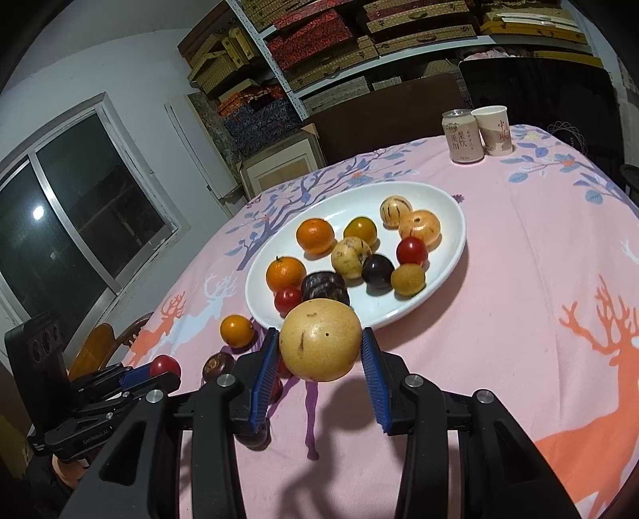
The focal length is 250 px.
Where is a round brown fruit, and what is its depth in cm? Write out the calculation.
Position in the image: (320, 335)
Opposite edges: (279, 340), (361, 340)
Size in the image = 361 - 279 = 82 px
Real size: about 4.0 cm
Depth = focal length * real size / size in the image = 250 * 4.0 / 82 = 12.2 cm
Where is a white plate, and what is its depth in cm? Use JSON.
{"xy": [453, 222], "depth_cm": 22.0}
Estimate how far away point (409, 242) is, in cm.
21.3
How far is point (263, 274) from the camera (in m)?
0.31
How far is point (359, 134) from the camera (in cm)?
117.7
